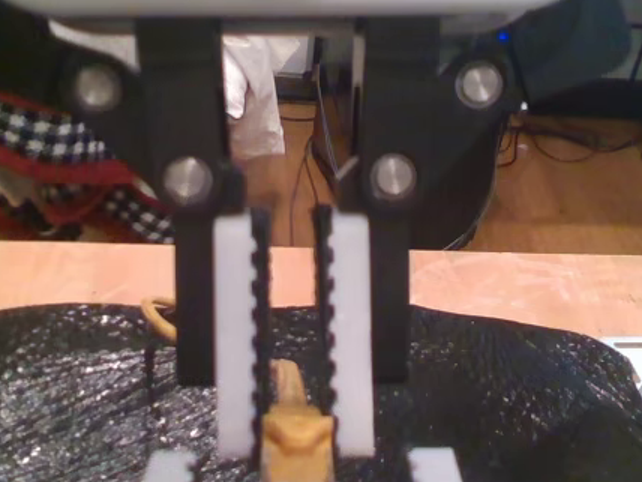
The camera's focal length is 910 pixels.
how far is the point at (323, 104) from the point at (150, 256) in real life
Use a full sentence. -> The point at (150, 256) and the point at (323, 104) are 142 cm apart.
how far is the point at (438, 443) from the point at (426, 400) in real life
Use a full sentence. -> The point at (426, 400) and the point at (438, 443) are 3 cm apart.
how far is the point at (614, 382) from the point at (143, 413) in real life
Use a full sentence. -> The point at (143, 413) and the point at (614, 382) are 29 cm apart.
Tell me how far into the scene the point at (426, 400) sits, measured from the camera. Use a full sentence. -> In camera coordinates, the point at (426, 400) has a depth of 53 cm.
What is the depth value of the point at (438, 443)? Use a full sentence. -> The z-distance from the camera to the point at (438, 443) is 51 cm.
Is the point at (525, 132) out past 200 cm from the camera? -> Yes
